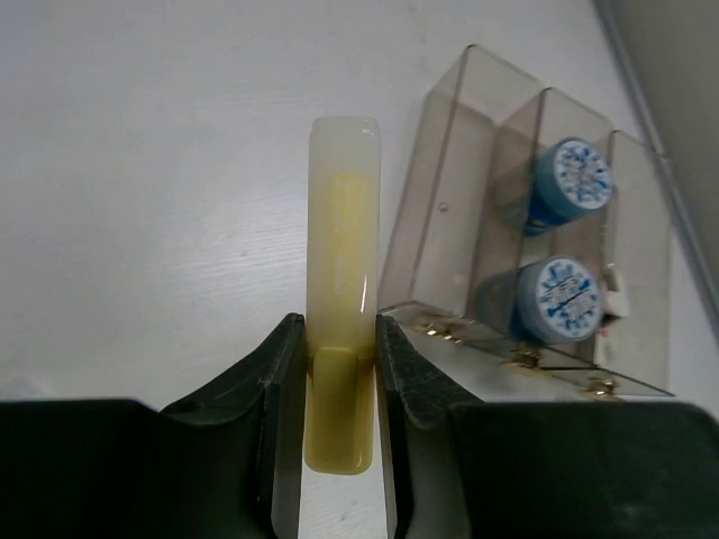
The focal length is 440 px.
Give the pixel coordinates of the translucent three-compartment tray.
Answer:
[449, 147]

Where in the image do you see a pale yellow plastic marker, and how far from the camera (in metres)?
(343, 213), 0.139 metres

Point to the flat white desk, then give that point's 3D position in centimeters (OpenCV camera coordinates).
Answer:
[145,168], at (-14.9, -7.3, 29.9)

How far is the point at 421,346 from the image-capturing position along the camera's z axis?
34.6 centimetres

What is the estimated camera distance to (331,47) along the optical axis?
0.378 meters

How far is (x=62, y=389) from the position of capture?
25.5cm

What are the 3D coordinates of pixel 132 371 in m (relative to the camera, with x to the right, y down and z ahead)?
(-0.142, 0.059, 0.269)

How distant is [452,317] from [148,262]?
20.2 centimetres

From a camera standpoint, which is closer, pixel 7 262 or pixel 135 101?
pixel 7 262

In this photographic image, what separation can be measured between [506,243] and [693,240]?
13.37 inches

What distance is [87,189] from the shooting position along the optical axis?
0.283 metres

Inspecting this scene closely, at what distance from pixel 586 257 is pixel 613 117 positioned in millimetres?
231

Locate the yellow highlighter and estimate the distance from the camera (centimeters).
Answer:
(343, 281), 13.8 centimeters

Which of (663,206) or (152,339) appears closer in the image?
(152,339)

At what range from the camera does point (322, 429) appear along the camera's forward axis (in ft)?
0.449

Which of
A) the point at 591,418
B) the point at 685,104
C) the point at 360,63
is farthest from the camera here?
the point at 685,104

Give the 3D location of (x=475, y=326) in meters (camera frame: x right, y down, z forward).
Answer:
(0.076, 0.034, 0.295)

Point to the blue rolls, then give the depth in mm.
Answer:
[573,180], 341 mm

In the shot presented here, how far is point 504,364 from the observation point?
35.5 centimetres

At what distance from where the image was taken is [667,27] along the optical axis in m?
0.530

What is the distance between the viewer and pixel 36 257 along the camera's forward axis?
0.265 meters

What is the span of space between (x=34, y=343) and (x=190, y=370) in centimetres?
8.8

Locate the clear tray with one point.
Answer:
(449, 225)
